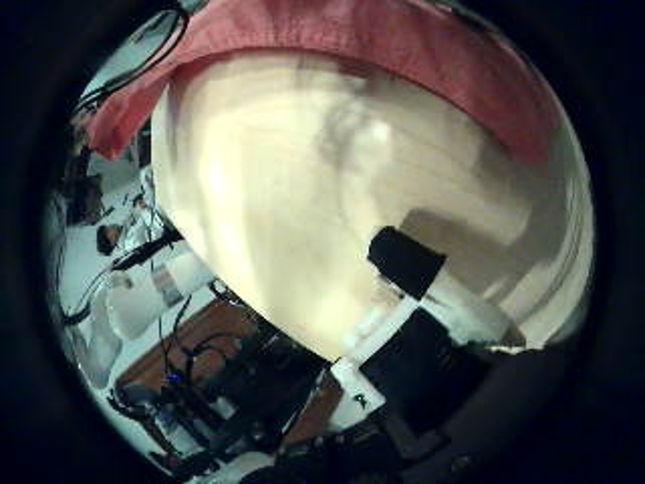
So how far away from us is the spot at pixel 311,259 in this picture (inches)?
4.2 in
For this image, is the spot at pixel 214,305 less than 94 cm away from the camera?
No
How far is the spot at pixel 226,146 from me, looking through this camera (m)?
0.103 m
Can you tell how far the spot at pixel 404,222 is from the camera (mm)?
67 mm
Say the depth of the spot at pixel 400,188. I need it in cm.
6.2 cm
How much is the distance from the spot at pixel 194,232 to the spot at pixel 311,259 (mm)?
253 mm
